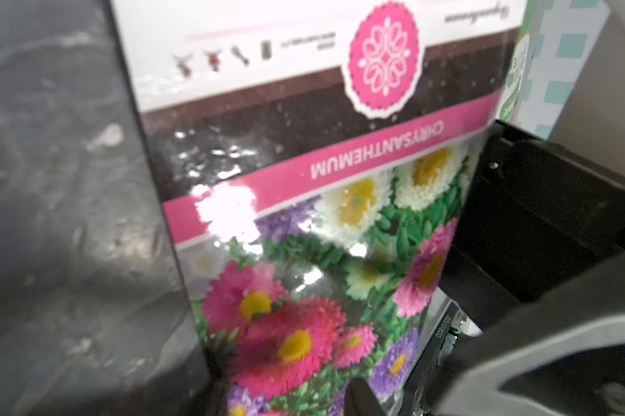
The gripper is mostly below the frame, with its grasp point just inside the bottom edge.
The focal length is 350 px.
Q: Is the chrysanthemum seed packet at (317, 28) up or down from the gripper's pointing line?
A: up
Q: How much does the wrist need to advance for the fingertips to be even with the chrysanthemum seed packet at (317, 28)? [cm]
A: around 1.1 centimeters
